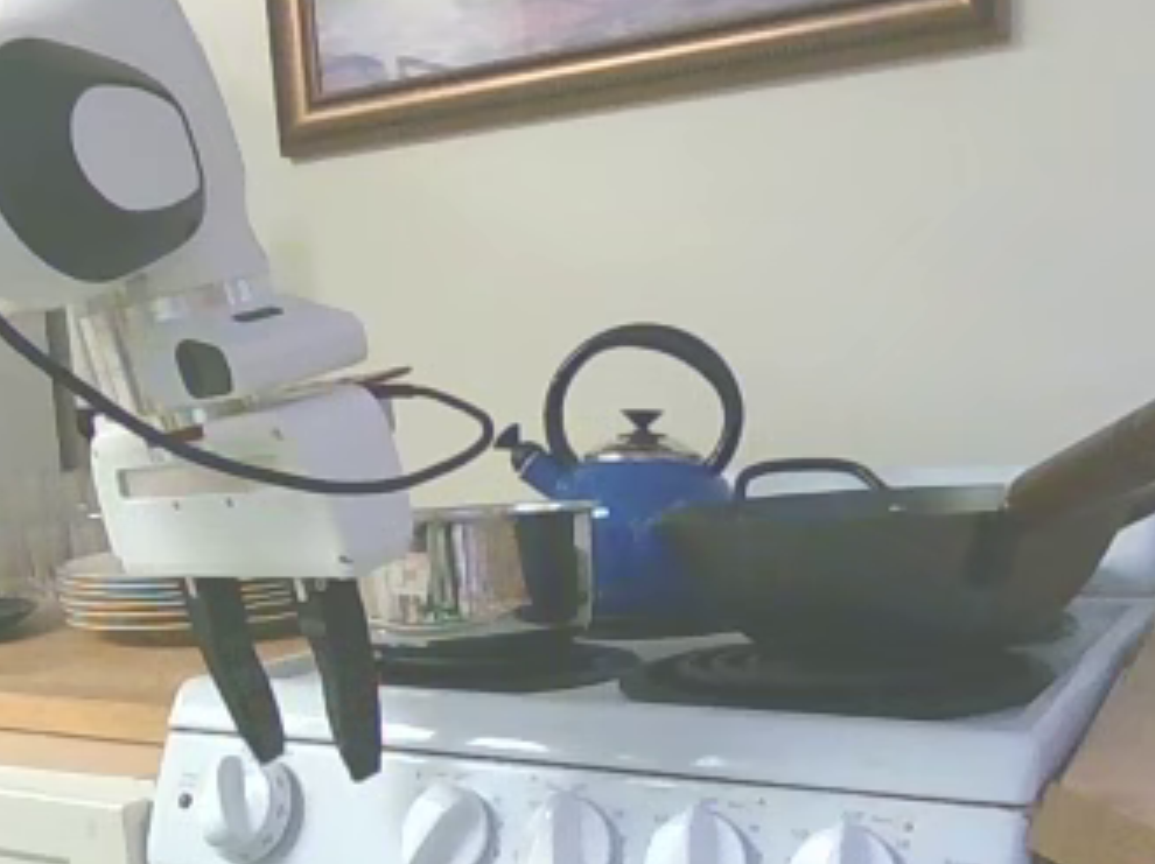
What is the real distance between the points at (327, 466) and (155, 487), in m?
0.14
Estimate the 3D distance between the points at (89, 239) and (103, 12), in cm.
11.3
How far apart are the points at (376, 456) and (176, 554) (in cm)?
13.8
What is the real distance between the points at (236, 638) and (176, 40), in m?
0.27
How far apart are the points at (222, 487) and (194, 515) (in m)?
0.03
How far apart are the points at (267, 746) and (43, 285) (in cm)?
26.3
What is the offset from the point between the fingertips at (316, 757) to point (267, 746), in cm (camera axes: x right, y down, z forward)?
-2.7, -0.3, 1.7
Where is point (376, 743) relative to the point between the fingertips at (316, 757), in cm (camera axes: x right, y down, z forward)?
3.2, -0.9, -2.4
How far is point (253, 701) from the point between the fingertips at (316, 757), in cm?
4.3
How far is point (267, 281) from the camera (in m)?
0.59
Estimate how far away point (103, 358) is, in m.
0.57
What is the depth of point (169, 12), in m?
0.56
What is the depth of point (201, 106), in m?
0.57
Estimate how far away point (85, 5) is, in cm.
52.9
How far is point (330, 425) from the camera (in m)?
0.55
